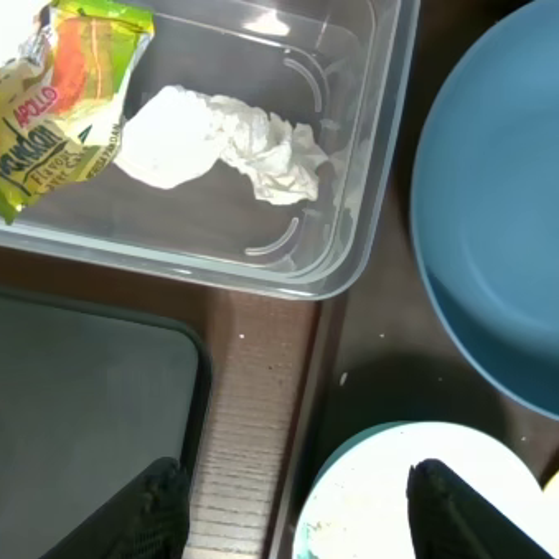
* **the white tissue @ (190, 131) alignment move from the tool axis (cm):** 4.7 left, 3.4 up
* **lateral and vertical fingertip move to the orange-yellow-green wrapper (cm):** 10.9 left, 3.7 up
